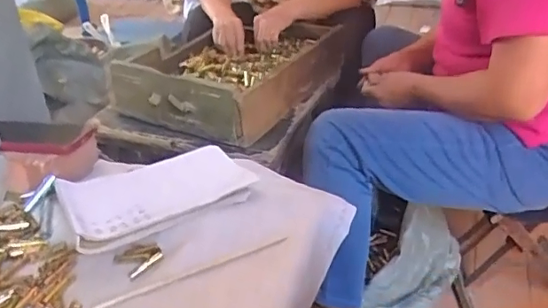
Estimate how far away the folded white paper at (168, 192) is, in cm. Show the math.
Endpoints: (68, 218), (257, 175)
True size ≈ 22.5 cm
Apparent size = sqrt((257 - 68)^2 + (218 - 175)^2) = 194 px
Focal length ≈ 530 px
Depth = focal length * true size / apparent size = 530 * 22.5 / 194 = 61.5 cm
